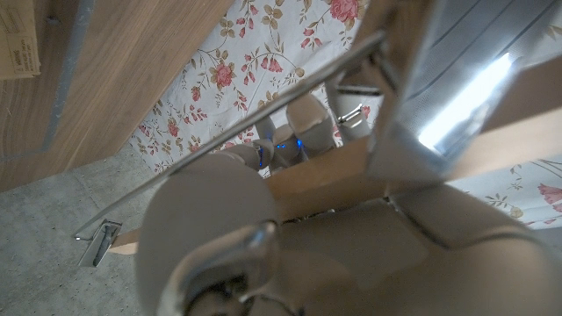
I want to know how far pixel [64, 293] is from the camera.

59.6 centimeters

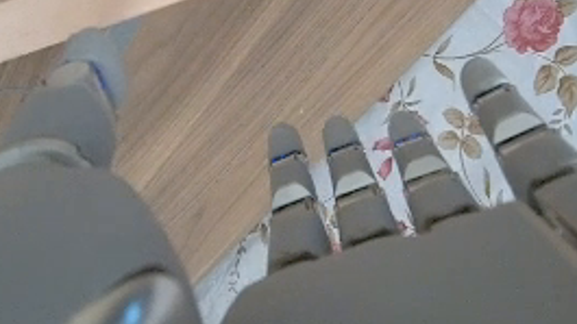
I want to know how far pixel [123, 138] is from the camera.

40.2 centimeters

